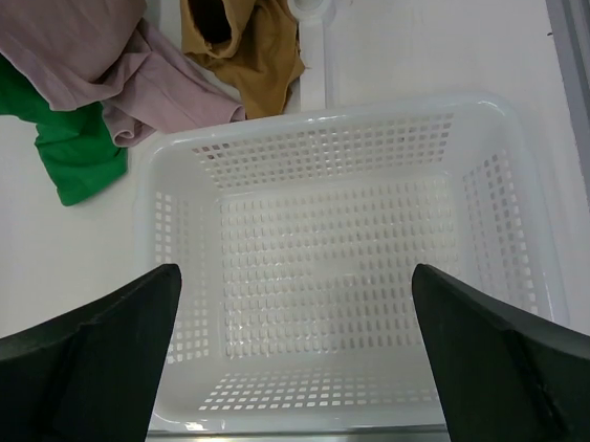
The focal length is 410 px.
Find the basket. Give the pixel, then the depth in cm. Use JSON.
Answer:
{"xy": [187, 155], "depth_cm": 40.2}

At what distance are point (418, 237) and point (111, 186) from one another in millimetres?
372

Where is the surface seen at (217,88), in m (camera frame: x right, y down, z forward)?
(-0.094, -0.161, 0.497)

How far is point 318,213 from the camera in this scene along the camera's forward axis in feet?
1.508

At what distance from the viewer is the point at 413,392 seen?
0.345m

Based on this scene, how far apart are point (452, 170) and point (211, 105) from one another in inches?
11.05

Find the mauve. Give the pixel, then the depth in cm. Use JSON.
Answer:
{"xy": [86, 27], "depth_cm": 41.2}

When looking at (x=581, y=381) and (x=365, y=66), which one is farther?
(x=365, y=66)

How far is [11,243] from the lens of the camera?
0.518 meters

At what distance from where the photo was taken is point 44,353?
73mm

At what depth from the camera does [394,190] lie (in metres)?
0.449

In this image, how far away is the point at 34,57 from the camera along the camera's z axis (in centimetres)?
35.3

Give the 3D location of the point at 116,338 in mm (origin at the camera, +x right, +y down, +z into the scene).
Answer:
(-43, 28, 99)

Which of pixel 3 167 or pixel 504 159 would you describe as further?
pixel 3 167

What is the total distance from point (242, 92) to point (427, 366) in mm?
347

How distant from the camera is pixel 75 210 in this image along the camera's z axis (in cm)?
51.2

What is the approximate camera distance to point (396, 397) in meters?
0.340

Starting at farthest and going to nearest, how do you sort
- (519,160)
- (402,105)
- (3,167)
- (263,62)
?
(3,167) → (263,62) → (402,105) → (519,160)

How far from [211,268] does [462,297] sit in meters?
0.375
